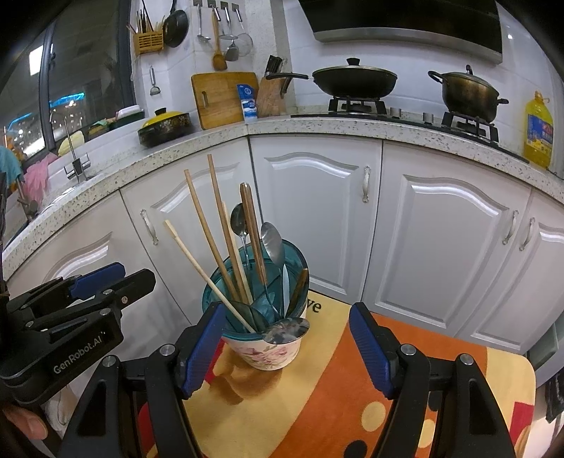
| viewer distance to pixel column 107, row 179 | 34 cm |
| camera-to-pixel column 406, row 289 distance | 67 cm |
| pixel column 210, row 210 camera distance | 66 cm |
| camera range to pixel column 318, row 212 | 71 cm |
